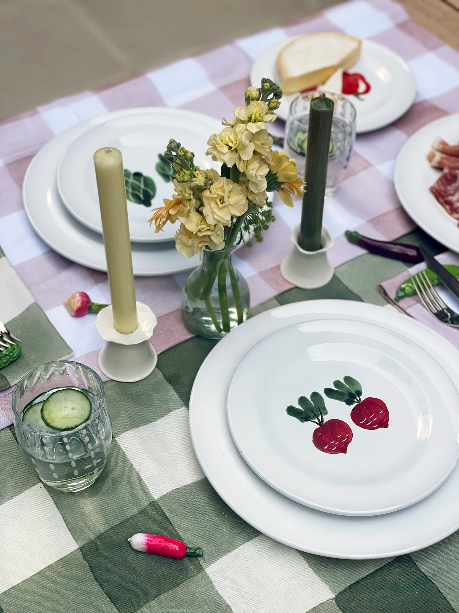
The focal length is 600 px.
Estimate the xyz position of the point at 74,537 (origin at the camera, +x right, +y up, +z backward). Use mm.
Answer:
(-182, -270, -707)

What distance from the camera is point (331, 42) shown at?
1.32 metres

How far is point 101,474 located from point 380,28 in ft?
4.15

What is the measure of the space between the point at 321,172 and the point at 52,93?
2117mm

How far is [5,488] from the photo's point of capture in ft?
2.44

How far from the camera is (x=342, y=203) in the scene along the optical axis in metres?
1.12

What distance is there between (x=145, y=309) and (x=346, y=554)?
400 mm

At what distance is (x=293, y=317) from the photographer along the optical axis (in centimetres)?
89

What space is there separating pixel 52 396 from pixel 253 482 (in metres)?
0.26

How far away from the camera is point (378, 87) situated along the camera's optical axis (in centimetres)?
129

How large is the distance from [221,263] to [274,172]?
150 mm

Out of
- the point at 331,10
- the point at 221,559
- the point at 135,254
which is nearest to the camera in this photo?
the point at 221,559

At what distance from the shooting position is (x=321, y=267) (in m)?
0.99

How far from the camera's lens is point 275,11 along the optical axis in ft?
10.3

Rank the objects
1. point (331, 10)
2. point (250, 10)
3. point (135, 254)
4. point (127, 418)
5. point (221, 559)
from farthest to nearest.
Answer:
point (250, 10), point (331, 10), point (135, 254), point (127, 418), point (221, 559)

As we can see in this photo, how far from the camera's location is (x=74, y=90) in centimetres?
263

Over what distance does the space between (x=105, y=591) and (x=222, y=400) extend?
0.86 feet

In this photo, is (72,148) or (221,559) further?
(72,148)

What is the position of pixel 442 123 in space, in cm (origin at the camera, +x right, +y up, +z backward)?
(43, 36, -120)

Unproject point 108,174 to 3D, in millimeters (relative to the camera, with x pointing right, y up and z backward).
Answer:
(-128, 139, -636)

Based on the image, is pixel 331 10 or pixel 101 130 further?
pixel 331 10

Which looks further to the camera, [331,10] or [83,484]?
[331,10]

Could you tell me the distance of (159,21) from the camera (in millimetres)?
3023
